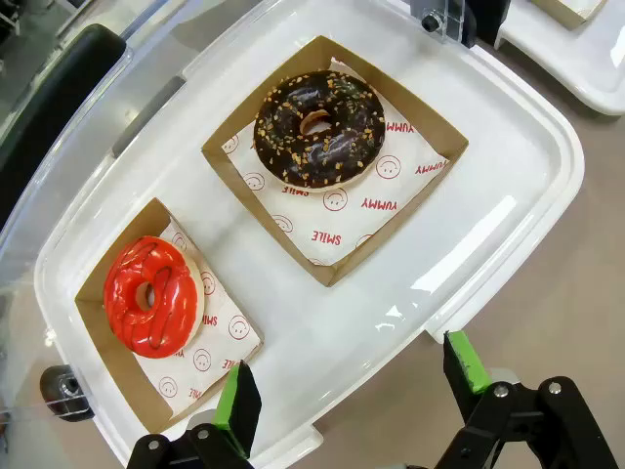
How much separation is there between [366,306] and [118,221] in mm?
236

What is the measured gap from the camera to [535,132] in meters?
0.211

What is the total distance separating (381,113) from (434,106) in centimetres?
4.7

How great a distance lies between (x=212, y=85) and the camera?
296 mm

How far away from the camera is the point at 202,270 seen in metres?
0.260

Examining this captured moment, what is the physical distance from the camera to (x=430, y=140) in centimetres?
23.5

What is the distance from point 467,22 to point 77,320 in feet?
1.376

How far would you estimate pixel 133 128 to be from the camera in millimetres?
301

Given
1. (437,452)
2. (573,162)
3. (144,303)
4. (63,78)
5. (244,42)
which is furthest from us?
(244,42)

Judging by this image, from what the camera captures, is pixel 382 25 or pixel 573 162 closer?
pixel 573 162

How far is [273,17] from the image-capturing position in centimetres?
29.0

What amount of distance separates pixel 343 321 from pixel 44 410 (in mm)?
386

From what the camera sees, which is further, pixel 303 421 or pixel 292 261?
pixel 292 261

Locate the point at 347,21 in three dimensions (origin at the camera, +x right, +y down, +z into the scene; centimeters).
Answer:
(3.2, -19.3, 27.1)

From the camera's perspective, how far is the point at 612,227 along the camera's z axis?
0.672 feet

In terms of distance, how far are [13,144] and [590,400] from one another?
361 mm

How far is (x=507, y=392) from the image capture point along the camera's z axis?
8.8 cm

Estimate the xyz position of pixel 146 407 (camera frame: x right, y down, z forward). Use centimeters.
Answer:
(-13.6, 14.0, 24.9)

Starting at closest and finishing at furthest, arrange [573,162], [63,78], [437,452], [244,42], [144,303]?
1. [63,78]
2. [573,162]
3. [437,452]
4. [144,303]
5. [244,42]

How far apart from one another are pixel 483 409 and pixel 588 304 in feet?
0.659

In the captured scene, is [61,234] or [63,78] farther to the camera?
[61,234]

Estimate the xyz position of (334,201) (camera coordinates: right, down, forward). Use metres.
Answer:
(0.017, -0.027, 0.251)

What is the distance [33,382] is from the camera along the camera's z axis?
31.4 centimetres
